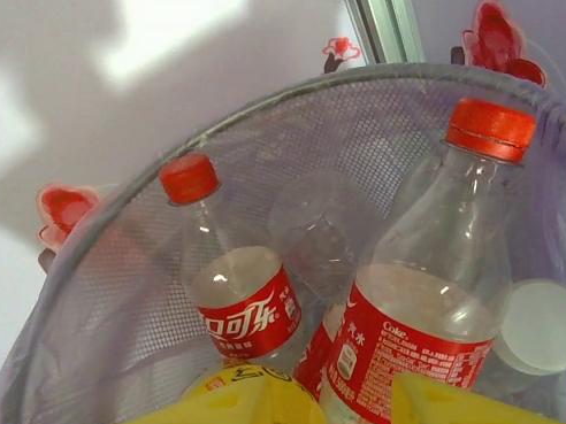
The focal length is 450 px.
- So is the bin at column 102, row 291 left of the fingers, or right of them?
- left
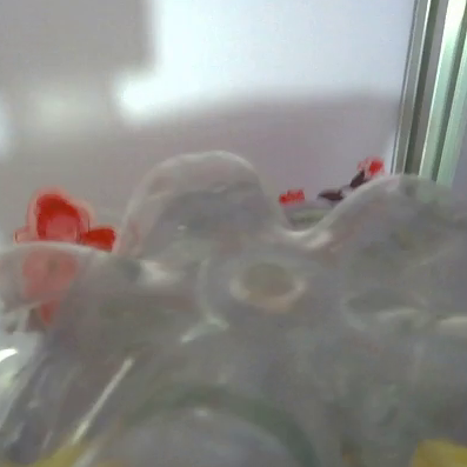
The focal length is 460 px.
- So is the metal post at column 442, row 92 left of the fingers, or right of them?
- right
